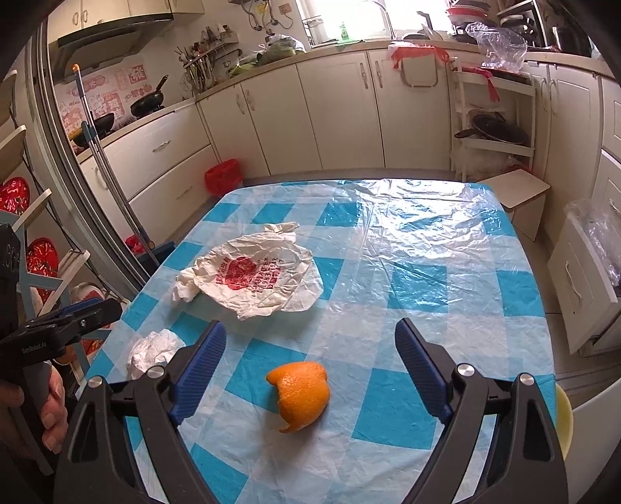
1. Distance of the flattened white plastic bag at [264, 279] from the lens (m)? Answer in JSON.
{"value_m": 0.260}
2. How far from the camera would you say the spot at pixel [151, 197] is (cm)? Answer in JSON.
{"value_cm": 107.3}
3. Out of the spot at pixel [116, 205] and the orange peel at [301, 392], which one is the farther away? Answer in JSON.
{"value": "spot at pixel [116, 205]"}
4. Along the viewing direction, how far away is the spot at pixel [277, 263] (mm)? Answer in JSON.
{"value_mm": 274}
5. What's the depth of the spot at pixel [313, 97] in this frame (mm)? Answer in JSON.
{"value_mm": 1034}
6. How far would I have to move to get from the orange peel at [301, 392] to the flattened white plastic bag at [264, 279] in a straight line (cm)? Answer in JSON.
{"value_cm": 15.1}
